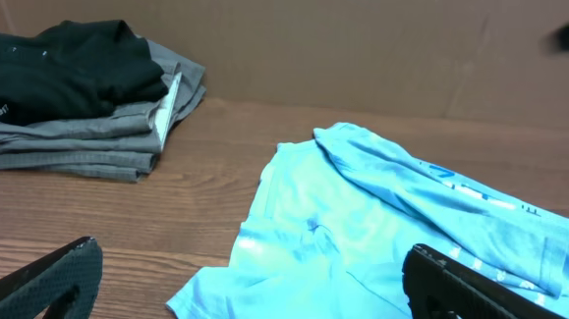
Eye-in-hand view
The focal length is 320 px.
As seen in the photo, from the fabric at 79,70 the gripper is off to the right.
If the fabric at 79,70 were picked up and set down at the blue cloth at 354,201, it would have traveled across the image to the right.
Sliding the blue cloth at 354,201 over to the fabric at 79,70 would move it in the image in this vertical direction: up.
